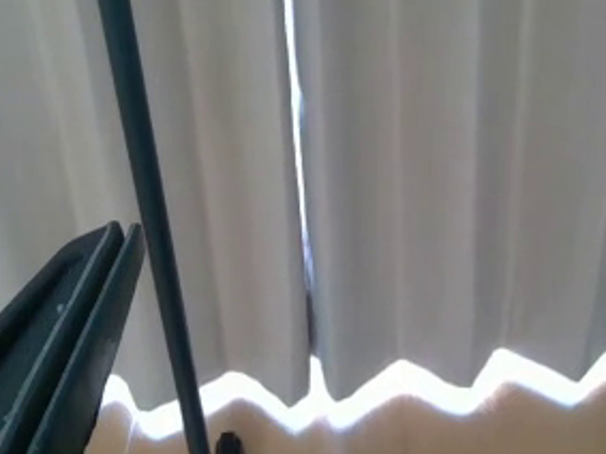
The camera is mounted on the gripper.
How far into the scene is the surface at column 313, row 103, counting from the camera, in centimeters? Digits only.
76.8

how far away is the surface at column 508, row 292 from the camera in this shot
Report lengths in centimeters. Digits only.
87.8

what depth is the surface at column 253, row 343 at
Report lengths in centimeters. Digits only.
93.4

